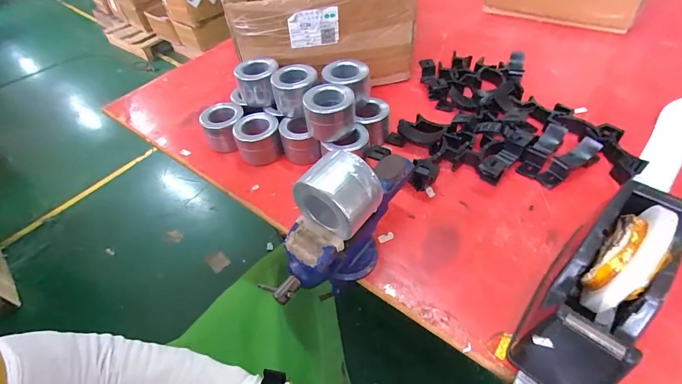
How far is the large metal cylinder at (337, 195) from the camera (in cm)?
31.4
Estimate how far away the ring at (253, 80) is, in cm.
55.5
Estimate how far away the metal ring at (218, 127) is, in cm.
56.7
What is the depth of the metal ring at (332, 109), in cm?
48.5
